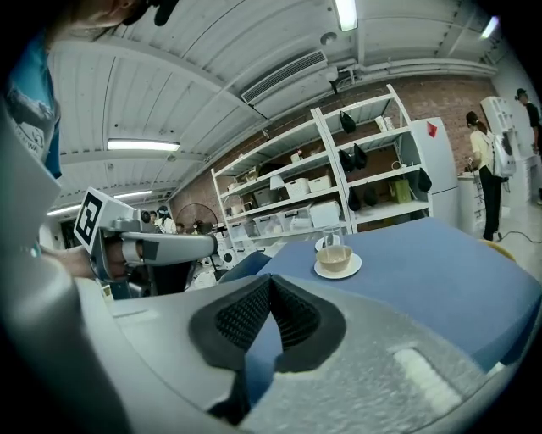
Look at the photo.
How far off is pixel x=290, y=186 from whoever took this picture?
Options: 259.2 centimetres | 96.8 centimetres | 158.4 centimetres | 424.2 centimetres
158.4 centimetres
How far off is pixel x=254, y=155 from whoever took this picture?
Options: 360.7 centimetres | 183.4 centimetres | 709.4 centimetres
183.4 centimetres
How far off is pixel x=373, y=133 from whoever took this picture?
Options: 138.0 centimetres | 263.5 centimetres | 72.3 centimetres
138.0 centimetres
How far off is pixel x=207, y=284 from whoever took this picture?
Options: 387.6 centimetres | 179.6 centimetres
179.6 centimetres
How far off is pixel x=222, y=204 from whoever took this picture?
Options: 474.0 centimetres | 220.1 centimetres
220.1 centimetres
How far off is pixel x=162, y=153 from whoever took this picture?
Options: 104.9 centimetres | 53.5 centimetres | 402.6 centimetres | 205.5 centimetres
205.5 centimetres
